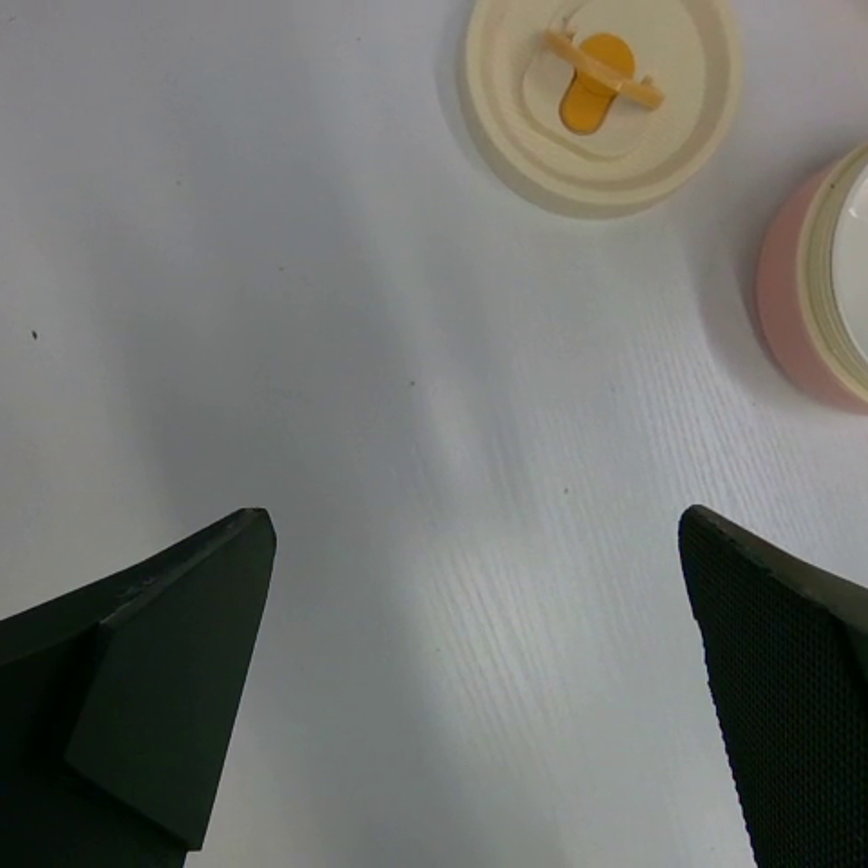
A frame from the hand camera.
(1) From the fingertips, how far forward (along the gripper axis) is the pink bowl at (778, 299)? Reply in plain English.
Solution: Counting only the direction the gripper points, the pink bowl is ahead of the jaw tips by 14.6 cm.
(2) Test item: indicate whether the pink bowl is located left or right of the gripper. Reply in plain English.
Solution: Relative to my fingers, the pink bowl is on my right.
